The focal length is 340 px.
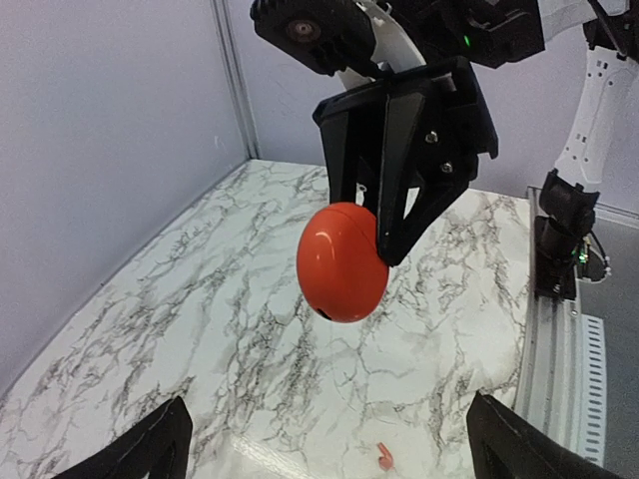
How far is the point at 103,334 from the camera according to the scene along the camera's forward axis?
1.542ft

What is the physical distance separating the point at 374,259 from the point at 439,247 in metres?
0.421

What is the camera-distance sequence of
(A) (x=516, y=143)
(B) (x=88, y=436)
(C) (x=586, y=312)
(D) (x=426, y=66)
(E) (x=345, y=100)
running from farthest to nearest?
1. (A) (x=516, y=143)
2. (C) (x=586, y=312)
3. (B) (x=88, y=436)
4. (E) (x=345, y=100)
5. (D) (x=426, y=66)

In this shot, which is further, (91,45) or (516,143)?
(516,143)

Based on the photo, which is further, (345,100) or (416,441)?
(416,441)

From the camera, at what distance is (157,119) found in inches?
24.98

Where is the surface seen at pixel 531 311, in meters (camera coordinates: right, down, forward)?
(0.287, 0.091, 0.404)

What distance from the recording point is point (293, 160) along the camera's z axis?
2.954 feet

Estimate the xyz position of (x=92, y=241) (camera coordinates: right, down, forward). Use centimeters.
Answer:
(-46.2, -0.8, 55.8)

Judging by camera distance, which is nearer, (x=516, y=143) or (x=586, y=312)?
(x=586, y=312)

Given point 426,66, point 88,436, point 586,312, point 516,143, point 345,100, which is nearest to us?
point 426,66

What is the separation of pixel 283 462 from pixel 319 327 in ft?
0.610

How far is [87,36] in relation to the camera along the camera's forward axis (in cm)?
43.1

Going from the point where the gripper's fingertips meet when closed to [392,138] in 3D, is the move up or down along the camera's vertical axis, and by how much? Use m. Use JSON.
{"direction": "up", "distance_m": 0.102}

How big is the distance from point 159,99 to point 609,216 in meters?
0.986

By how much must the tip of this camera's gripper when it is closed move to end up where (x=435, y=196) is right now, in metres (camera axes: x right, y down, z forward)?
(0.055, -0.079, 0.073)

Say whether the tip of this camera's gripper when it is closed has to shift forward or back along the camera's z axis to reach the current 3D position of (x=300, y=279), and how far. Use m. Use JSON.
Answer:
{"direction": "forward", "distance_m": 0.037}

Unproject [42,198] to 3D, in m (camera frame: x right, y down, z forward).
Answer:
(-0.501, -0.085, 0.446)

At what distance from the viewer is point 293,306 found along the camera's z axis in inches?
18.78

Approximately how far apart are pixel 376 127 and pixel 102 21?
640mm

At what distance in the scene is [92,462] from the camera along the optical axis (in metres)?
0.051

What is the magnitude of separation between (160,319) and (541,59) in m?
0.806

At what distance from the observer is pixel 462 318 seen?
0.417 m

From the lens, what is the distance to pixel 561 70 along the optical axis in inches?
18.02

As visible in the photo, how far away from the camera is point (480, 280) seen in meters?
0.460

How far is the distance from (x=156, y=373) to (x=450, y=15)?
1.711 ft

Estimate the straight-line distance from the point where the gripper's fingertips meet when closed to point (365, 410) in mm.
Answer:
287
